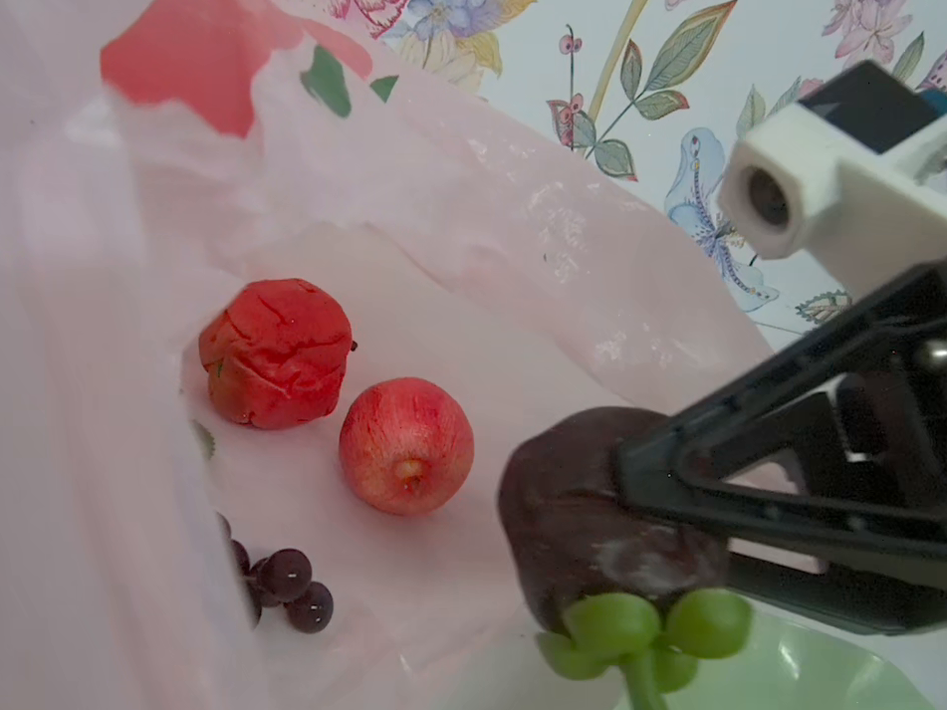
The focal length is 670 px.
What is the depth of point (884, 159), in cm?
17.8
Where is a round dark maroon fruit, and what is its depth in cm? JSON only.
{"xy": [573, 506], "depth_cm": 16.1}
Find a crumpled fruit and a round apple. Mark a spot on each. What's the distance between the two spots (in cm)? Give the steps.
Crumpled fruit: at (277, 352), depth ≈ 30.5 cm
Round apple: at (403, 458), depth ≈ 29.8 cm
Difference across the image ≈ 7.3 cm
Depth difference = 30.5 − 29.8 = 0.7 cm
Distance = √(difference across the image² + depth difference²) = √(7.3² + 0.7²) = 7.3 cm
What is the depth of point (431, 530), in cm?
32.4
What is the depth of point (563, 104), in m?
0.57
